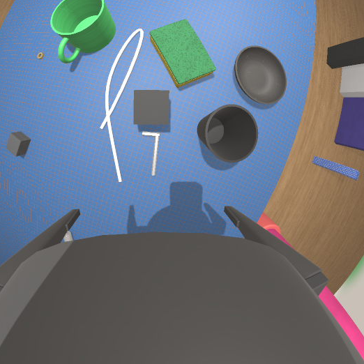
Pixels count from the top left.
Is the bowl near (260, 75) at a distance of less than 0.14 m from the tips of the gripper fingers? no
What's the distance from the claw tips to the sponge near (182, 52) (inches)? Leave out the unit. 10.1
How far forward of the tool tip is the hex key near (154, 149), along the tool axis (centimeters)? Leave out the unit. 20.8
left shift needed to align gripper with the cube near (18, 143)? yes
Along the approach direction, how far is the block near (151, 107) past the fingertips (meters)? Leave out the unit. 0.164
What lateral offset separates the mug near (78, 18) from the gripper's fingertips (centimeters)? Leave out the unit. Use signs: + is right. -13.8
